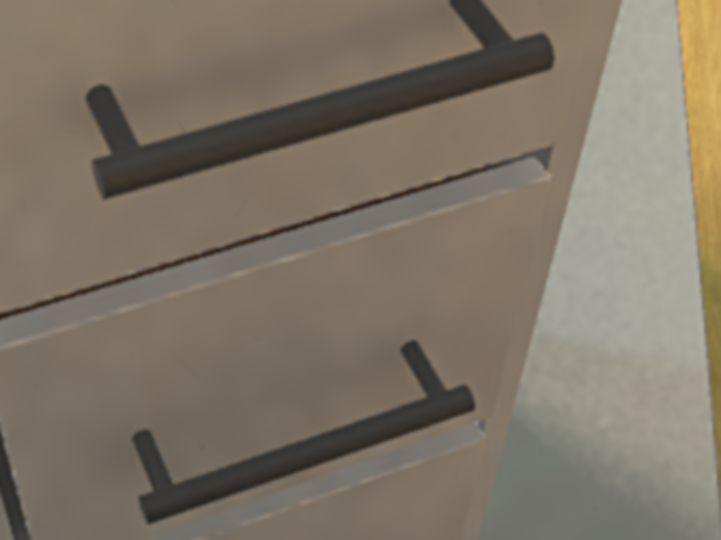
Compute the depth of the surface at 418,414 in camera coordinates.
Answer: 19.3 inches
Along the viewing direction, how far away is the surface at 474,446?
Answer: 23.7 inches
Is the surface at 267,61 nearer the camera than the surface at 455,373, or is it the reverse?
Answer: the surface at 267,61
How far from the camera would you say the surface at 239,472 is?
Answer: 18.4 inches
More than 20 inches between the camera and the surface at 625,168?
Answer: yes
depth of the surface at 612,147
Answer: 38.1 inches
I need the actual distance from the surface at 239,472 to the surface at 267,61, not the on-screen one.
Answer: 6.4 inches
How far is the surface at 418,414 located from the surface at 612,147?
Answer: 20.5 inches
